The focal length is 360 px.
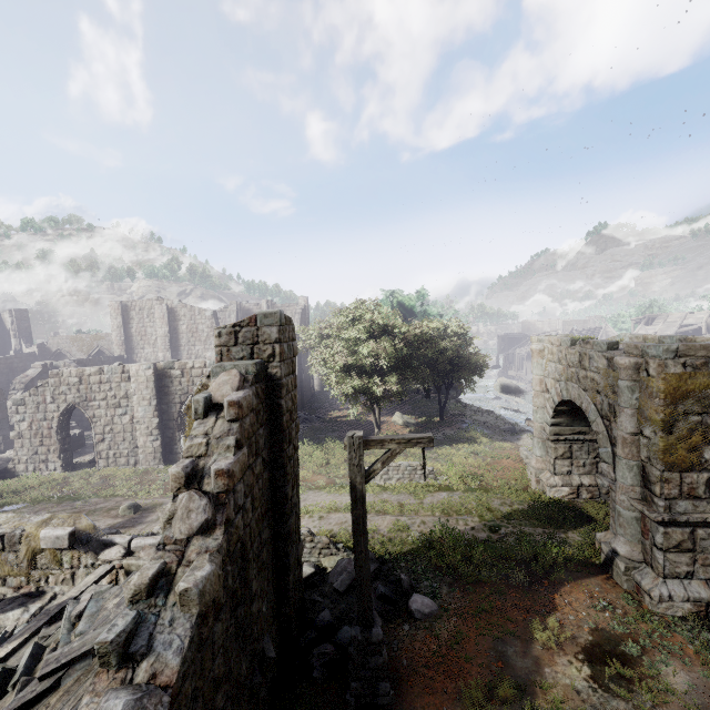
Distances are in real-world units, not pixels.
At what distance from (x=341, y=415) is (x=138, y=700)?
3117cm

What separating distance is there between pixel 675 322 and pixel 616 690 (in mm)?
62636

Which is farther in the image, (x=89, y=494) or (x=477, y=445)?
(x=477, y=445)

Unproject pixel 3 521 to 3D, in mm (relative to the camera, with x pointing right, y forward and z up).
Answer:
(-7967, 8055, -3788)

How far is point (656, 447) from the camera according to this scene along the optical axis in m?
7.85

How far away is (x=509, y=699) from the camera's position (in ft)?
19.8

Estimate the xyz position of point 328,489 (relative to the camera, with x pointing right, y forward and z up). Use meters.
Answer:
(-1.11, 15.12, -5.74)

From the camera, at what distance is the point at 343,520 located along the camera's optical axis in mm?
12562

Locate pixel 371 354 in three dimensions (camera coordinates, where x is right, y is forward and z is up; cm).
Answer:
(85, 1877, 3)

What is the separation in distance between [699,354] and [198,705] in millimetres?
10392

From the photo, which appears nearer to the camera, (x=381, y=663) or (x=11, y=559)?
(x=381, y=663)

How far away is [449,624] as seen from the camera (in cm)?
788

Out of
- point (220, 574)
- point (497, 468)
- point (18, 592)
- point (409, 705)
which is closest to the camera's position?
point (220, 574)

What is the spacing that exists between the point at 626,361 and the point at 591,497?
749 centimetres

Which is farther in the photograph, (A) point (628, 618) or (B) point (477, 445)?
(B) point (477, 445)

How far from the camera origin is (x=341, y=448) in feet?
65.4

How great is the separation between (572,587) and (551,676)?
9.29 feet

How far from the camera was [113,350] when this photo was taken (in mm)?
39438

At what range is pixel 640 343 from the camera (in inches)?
332

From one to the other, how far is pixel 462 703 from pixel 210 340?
38.9m

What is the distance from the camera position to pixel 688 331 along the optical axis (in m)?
51.7

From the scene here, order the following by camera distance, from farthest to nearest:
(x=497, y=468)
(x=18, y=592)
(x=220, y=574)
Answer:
(x=497, y=468), (x=18, y=592), (x=220, y=574)

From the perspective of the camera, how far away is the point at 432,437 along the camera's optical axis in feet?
20.5
